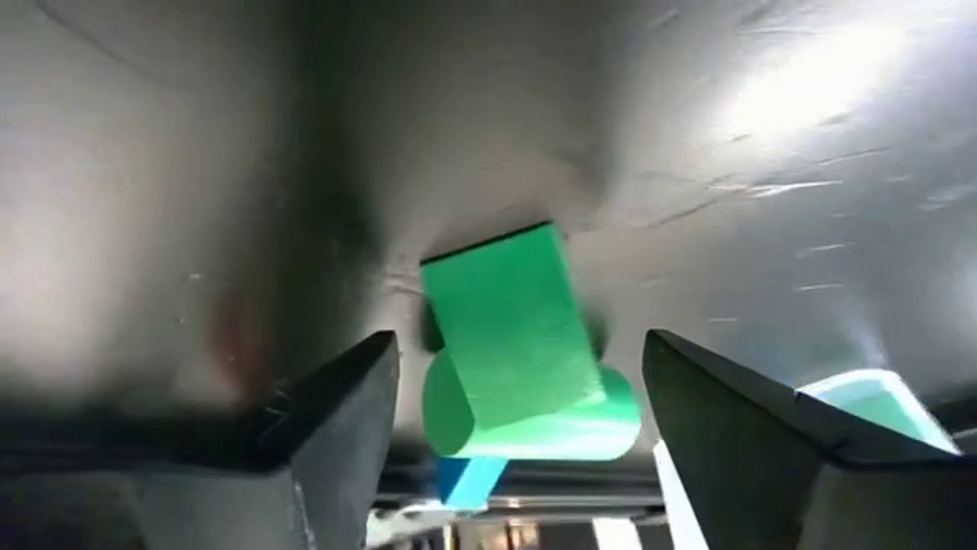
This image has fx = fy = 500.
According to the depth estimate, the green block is 10.7 cm from the camera.
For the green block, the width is 3.1 cm.
